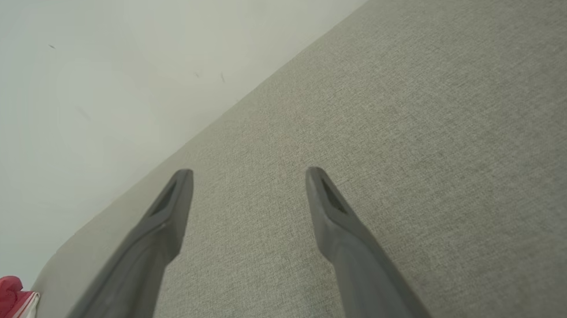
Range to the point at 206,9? Roughly 48.3 cm from the viewpoint.
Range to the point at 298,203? Roughly 20.7 cm from the viewpoint.
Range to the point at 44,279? Roughly 47.1 cm from the viewpoint.
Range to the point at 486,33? Roughly 20.4 cm from the viewpoint.
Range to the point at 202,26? Roughly 49.8 cm from the viewpoint.
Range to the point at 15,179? Roughly 62.9 cm from the viewpoint.
